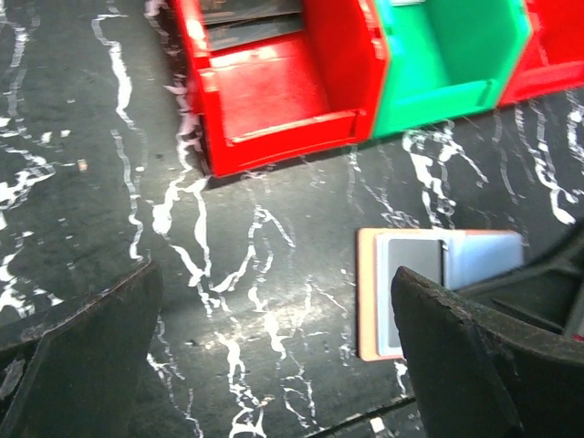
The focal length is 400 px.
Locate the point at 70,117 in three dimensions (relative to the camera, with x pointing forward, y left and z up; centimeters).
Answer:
(26.1, 15.0, 6.9)

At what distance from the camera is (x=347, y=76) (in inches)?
11.01

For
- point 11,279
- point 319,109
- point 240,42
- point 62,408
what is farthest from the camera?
point 319,109

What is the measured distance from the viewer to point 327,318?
0.308 m

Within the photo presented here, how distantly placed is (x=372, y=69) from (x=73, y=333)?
23.1 centimetres

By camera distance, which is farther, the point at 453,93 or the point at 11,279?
the point at 453,93

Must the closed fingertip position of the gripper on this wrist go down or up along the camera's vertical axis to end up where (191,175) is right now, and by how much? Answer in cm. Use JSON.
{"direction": "up", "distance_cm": 5.0}

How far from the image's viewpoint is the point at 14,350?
0.066 meters

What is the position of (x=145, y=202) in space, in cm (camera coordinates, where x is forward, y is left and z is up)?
(27.3, 10.2, 1.2)

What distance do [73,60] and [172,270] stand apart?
0.159 meters

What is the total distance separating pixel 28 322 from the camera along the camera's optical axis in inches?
3.32

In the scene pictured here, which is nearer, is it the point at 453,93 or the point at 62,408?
the point at 62,408

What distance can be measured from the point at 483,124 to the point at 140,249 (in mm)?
316

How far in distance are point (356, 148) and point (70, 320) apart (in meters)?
0.273

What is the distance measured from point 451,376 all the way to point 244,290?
0.207m

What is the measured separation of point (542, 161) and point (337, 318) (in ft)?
0.846

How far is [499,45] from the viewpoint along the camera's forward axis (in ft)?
0.971

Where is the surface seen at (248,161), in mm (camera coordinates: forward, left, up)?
(267, 29, 38)

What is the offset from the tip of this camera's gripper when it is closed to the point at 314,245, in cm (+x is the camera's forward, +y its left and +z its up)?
(15.9, -2.4, -0.2)

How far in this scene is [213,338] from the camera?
281mm

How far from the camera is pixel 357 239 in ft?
1.048

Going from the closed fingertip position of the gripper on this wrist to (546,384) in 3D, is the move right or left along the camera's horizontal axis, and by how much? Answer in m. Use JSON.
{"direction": "right", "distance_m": 0.047}

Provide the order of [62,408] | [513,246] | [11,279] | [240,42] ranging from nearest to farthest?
[62,408] < [11,279] < [240,42] < [513,246]

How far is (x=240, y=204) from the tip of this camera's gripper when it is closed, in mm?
150

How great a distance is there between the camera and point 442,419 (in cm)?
10.2

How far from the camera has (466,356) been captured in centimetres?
8.9

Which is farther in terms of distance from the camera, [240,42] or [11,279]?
[240,42]
